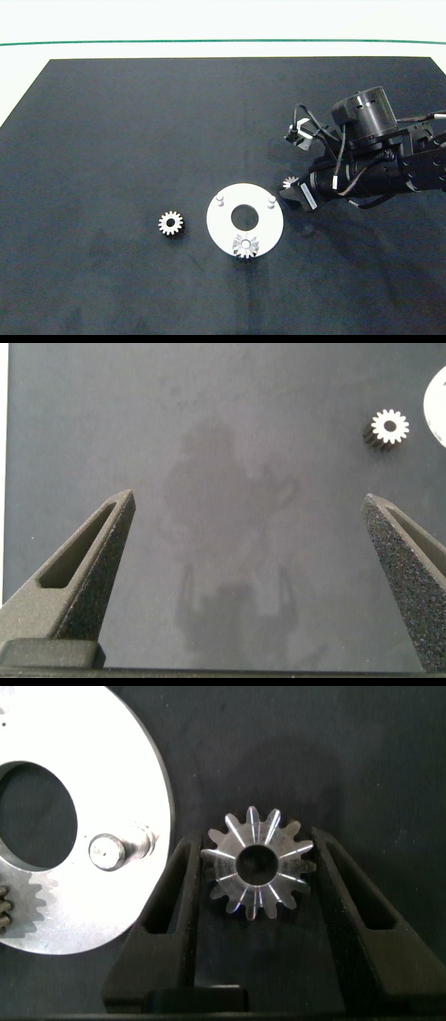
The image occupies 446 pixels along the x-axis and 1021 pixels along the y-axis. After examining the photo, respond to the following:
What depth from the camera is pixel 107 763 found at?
0.129 m

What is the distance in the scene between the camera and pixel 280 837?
0.110m

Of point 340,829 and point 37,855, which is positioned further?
point 37,855

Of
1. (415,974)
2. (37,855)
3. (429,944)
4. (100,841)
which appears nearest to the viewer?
(415,974)

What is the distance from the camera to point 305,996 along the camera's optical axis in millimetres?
142

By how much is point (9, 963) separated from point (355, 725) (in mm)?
210

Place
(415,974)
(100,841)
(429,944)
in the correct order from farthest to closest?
(429,944) → (100,841) → (415,974)

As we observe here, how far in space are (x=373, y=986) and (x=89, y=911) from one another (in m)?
0.126

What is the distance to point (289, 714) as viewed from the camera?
11.9 centimetres

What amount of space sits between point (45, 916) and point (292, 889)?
12.0cm

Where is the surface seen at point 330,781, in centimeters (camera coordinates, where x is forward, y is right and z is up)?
(12.1, 4.4, 2.9)

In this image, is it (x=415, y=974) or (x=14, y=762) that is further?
(x=14, y=762)

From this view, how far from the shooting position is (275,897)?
11.5 centimetres

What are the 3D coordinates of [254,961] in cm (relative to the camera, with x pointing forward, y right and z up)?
(14.3, 1.5, -5.2)

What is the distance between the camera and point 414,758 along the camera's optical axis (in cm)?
11.5

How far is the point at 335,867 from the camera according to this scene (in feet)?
0.311

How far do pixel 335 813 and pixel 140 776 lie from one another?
8.3 cm

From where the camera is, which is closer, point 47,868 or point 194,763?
point 194,763

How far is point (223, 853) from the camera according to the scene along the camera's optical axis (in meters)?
0.113

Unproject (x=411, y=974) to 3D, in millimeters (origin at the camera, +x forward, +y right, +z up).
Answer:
(63, 41, -26)

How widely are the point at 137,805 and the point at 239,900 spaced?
59 millimetres

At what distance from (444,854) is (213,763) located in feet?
0.333

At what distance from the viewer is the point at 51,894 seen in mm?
146
